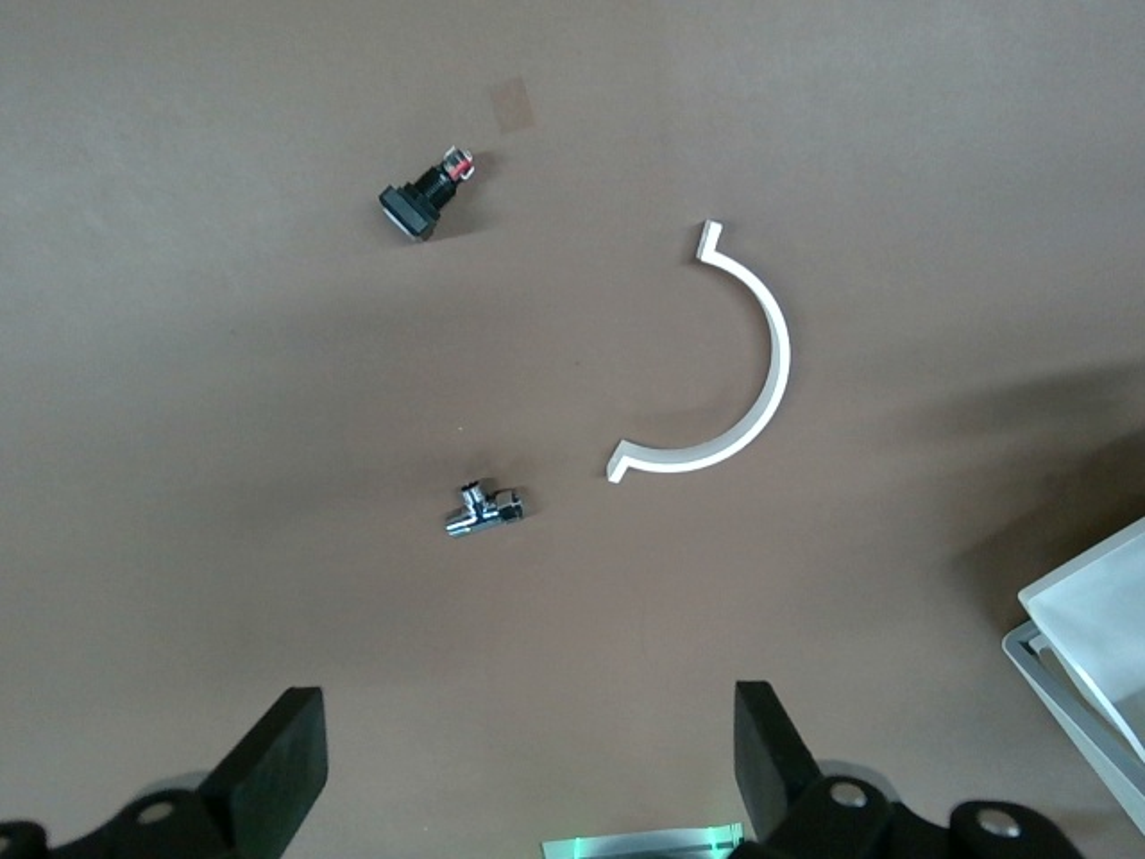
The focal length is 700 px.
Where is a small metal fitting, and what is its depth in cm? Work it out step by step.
Location: (483, 510)
Opposite edges: (474, 481), (486, 526)
Span in the image = sqrt((486 - 474)**2 + (526 - 481)**2) = 47 px
True span ~ 3.6 cm
Distance = focal length * true span / span in the image = 700 * 3.6 / 47 = 53.6 cm
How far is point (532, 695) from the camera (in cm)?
60.5
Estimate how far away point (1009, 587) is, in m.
0.558
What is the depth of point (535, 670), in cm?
59.5
